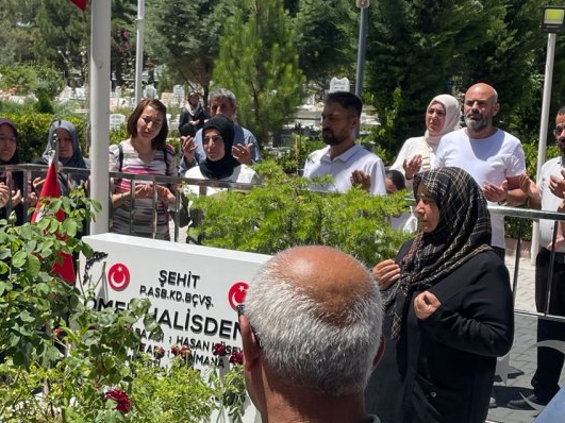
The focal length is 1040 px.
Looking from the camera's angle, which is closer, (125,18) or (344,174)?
(344,174)

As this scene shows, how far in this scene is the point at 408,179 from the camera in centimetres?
746

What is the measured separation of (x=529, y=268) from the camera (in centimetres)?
1205

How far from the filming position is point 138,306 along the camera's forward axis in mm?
4059

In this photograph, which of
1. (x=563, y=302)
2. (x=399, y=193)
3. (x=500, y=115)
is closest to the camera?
(x=399, y=193)

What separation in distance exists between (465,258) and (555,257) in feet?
9.43

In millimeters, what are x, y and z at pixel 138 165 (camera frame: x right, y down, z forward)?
(-1044, -336, 7551)

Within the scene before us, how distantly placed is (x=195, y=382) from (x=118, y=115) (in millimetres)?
39531

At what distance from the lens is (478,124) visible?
6.93m

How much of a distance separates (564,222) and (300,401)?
5.31 meters

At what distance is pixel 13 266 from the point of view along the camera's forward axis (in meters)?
3.71

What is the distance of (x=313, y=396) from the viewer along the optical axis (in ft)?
5.91

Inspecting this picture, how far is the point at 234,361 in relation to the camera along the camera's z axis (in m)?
4.79

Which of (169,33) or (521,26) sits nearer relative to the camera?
(521,26)

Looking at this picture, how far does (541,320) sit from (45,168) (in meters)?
3.58

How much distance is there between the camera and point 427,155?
7.35m

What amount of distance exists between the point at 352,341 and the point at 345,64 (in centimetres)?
3972

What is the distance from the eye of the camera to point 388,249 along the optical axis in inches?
202

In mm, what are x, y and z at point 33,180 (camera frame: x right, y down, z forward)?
(-1867, -239, 7730)

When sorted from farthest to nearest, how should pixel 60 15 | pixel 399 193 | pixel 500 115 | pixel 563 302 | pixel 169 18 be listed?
1. pixel 60 15
2. pixel 169 18
3. pixel 500 115
4. pixel 563 302
5. pixel 399 193

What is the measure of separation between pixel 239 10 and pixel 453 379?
103ft

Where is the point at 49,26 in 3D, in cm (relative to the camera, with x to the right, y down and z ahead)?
(-1337, -1064, 5971)

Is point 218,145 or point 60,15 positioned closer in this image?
point 218,145
